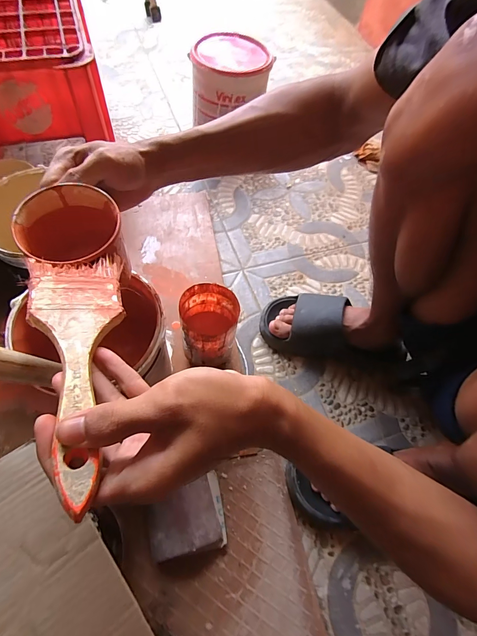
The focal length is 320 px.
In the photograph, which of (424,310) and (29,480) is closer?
(29,480)

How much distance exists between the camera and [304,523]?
0.456 metres

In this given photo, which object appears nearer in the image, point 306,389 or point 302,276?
point 306,389

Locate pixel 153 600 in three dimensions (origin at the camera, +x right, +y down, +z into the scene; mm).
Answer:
(-112, 372, 389)

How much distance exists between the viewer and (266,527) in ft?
1.445

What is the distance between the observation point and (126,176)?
33.2 cm

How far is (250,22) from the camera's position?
1285 mm

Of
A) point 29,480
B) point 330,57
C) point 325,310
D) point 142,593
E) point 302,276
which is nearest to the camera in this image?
point 29,480

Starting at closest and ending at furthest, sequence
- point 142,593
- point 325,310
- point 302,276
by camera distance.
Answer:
point 142,593, point 325,310, point 302,276

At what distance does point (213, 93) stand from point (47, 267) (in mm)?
674

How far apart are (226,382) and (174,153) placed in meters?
0.287

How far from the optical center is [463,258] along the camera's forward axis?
1.052 feet

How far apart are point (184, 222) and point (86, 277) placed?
1.644 ft

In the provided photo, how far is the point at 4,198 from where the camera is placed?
477 mm

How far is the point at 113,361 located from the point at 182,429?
0.261ft

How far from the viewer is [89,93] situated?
60.0 centimetres

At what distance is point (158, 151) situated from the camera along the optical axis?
352 mm

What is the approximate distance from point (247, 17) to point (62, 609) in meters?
1.727

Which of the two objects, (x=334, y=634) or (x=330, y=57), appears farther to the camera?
(x=330, y=57)

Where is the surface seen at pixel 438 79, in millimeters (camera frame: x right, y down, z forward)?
(126, -151, 228)

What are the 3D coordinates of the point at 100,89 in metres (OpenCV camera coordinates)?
(-0.256, -0.414, 0.608)

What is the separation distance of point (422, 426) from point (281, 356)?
265 millimetres

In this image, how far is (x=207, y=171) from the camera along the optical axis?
39.0cm
